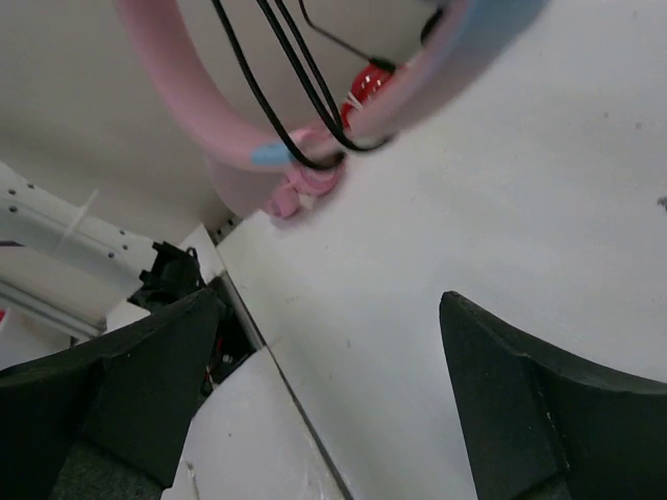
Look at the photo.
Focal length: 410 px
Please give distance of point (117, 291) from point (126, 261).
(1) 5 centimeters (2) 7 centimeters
1
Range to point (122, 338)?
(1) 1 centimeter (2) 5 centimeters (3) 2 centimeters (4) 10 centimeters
4
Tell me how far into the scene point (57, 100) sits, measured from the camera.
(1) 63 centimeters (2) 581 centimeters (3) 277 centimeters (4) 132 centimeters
1
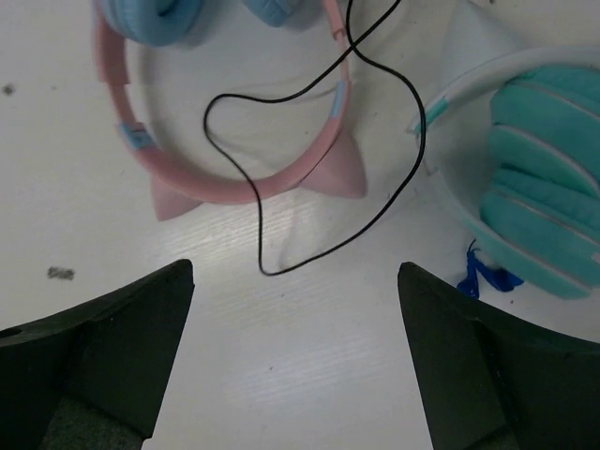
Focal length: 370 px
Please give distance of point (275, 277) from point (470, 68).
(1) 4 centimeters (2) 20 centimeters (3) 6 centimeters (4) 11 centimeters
2
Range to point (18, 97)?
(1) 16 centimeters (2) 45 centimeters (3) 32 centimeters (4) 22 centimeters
3
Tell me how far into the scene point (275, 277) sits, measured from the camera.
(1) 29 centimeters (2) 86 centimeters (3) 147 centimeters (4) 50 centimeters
1
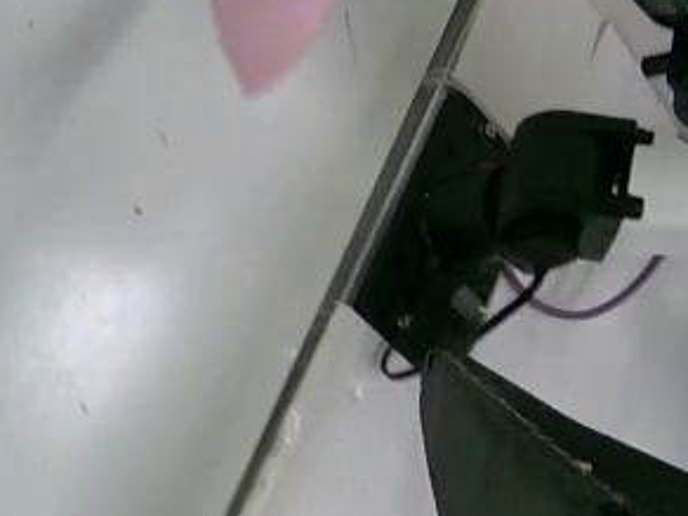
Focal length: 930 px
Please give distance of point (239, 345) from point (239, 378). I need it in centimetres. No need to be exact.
2 centimeters
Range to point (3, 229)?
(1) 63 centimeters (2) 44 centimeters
2
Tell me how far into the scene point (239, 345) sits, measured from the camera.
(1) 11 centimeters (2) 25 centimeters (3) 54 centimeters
3
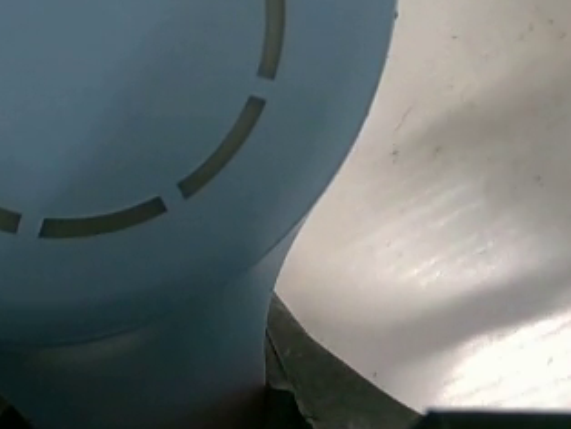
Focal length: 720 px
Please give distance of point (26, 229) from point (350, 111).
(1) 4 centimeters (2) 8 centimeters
1
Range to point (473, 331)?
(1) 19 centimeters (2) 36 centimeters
1
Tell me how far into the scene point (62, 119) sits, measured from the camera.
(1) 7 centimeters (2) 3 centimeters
1
